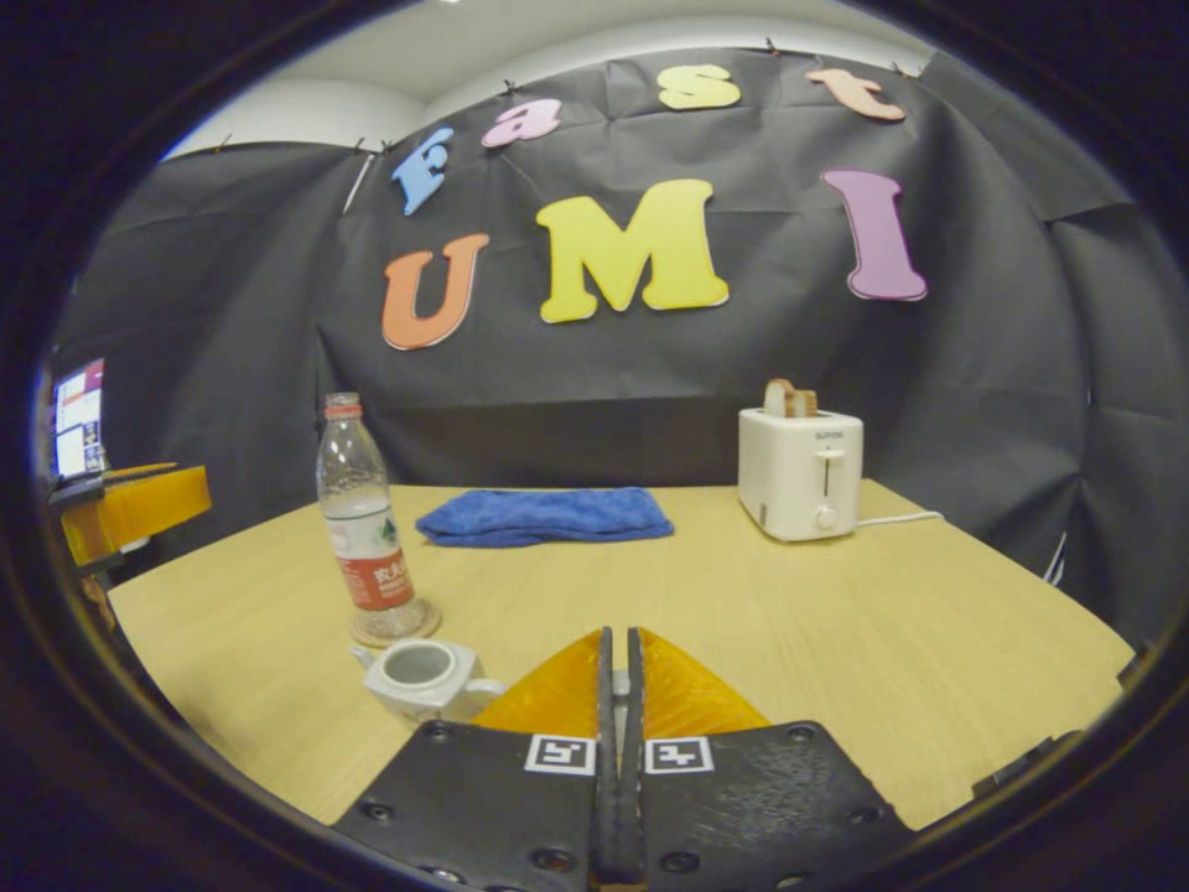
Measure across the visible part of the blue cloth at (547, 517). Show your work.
Real size ~ 32.3 cm
Edge pixels: (417, 520), (663, 515)
Size in pixels = sqrt((663 - 417)**2 + (520 - 515)**2) = 246 px
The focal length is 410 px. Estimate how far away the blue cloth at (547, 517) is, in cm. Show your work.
Distance = focal length * real size / size in pixels = 410 * 32.3 / 246 = 53.8 cm
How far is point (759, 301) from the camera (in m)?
0.560
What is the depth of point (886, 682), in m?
0.188
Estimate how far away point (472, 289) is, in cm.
72.4
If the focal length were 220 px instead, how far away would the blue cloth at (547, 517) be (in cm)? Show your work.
Distance = focal length * real size / size in pixels = 220 * 32.3 / 246 = 28.9 cm
